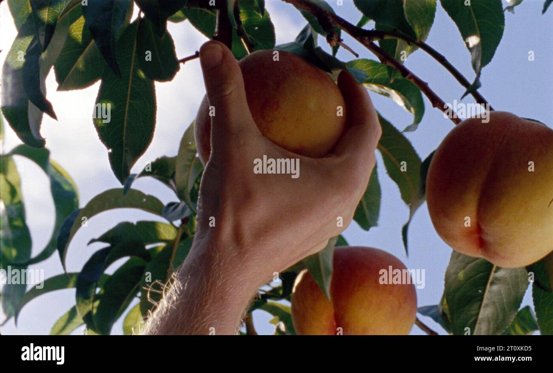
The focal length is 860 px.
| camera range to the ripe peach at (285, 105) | 17 in |
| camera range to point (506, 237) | 19 in |
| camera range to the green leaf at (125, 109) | 20 in |
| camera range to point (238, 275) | 16 in |
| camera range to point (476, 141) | 19 in |
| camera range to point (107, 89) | 21 in |
